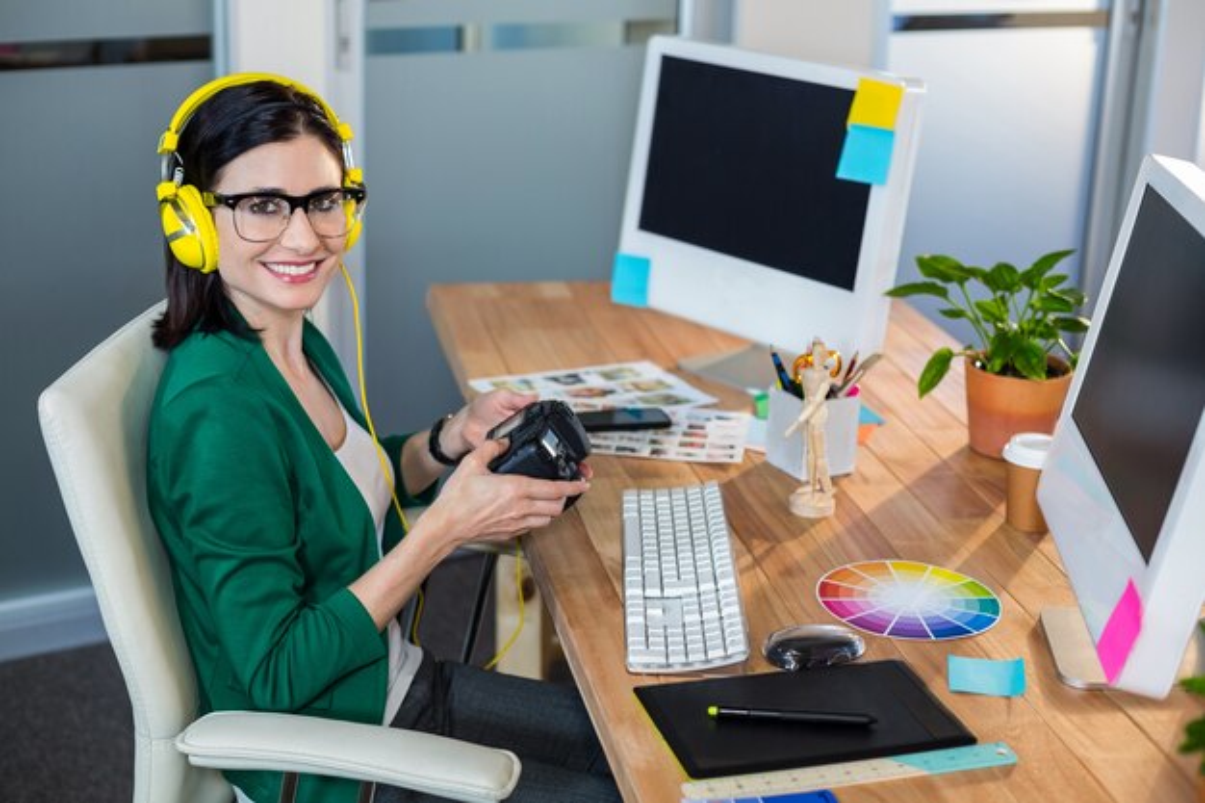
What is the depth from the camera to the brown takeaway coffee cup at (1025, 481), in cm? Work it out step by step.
Opposite edges: (1029, 433), (1020, 532)
Actual size parallel to the image plane ≈ 11.7 cm
Size in pixels = √((1029 - 1020)² + (532 - 433)²) = 99 px
Focal length ≈ 1600 px
Distance from the camera = focal length · actual size / size in pixels = 1600 · 11.7 / 99 = 189.1 cm
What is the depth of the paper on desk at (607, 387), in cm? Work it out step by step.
Opposite edges: (467, 384), (694, 385)
Actual size parallel to the image plane ≈ 33.6 cm
Size in pixels = √((694 - 467)² + (385 - 384)²) = 227 px
Distance from the camera = focal length · actual size / size in pixels = 1600 · 33.6 / 227 = 236.8 cm
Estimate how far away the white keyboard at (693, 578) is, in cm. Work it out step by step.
Opposite edges: (672, 487), (689, 673)
Actual size parallel to the image plane ≈ 20.1 cm
Size in pixels = √((689 - 672)² + (673 - 487)²) = 187 px
Distance from the camera = focal length · actual size / size in pixels = 1600 · 20.1 / 187 = 172.0 cm
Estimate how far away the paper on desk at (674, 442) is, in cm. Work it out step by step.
Opposite edges: (589, 435), (749, 435)
Actual size parallel to the image plane ≈ 21.7 cm
Size in pixels = 749 - 589 = 160 px
Distance from the camera = focal length · actual size / size in pixels = 1600 · 21.7 / 160 = 217.0 cm
